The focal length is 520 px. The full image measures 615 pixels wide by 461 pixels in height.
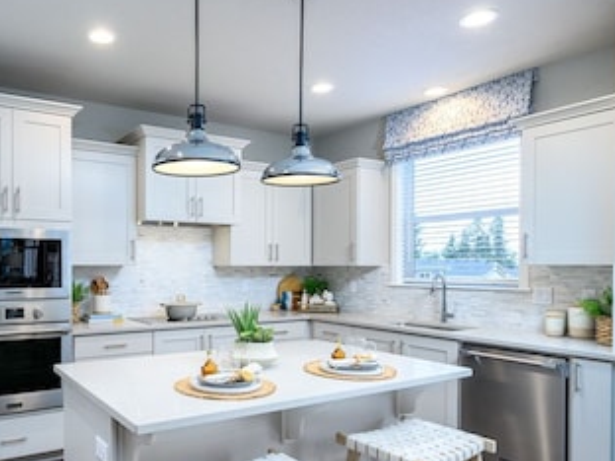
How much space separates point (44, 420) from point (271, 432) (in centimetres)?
193

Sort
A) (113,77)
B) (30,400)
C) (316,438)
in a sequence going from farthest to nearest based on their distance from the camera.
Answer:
(113,77)
(30,400)
(316,438)

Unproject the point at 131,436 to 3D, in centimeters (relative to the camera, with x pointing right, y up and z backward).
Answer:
(-58, -68, -156)

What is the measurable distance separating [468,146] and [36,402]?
370 cm

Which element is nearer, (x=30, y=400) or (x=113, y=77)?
(x=30, y=400)

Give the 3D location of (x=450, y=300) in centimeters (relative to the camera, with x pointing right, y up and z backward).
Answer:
(107, -58, -450)

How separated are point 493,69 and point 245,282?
8.68ft

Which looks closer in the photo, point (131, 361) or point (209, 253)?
point (131, 361)

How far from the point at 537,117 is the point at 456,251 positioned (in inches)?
49.6

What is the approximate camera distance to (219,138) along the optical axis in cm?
417

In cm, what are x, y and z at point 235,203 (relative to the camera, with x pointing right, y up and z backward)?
(-68, 23, -459)

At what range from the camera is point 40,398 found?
9.95 feet

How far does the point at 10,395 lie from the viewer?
9.52 ft

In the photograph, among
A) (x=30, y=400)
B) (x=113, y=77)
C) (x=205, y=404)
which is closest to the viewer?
(x=205, y=404)

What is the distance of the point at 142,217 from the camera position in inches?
156

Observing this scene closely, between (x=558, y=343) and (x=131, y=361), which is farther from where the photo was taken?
(x=558, y=343)

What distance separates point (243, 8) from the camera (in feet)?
9.12

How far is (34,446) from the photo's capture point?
300cm

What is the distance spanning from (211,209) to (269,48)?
1.56 metres

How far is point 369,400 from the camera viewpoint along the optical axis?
244cm

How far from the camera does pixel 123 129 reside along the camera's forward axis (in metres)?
4.26

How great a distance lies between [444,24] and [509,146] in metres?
1.38

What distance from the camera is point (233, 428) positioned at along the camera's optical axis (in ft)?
6.34
